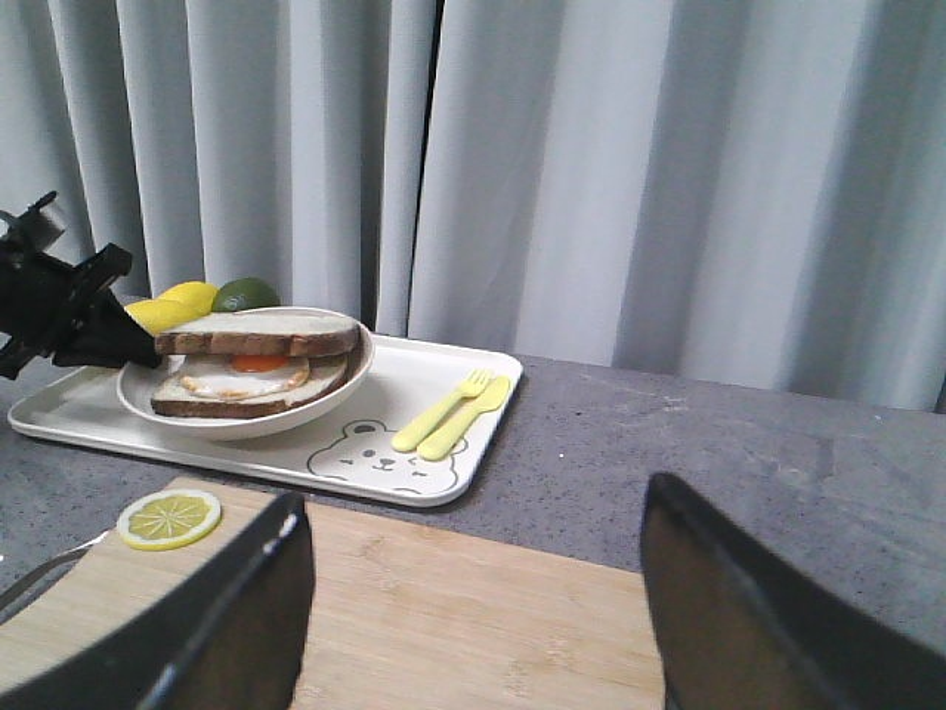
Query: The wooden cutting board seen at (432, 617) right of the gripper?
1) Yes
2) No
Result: 2
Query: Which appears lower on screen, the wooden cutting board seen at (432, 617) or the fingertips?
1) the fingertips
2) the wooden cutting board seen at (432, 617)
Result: 2
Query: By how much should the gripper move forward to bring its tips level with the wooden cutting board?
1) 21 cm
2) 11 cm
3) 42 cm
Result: 1
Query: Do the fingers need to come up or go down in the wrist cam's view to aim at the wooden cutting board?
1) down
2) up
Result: 1
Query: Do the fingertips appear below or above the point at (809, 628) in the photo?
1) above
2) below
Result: 1
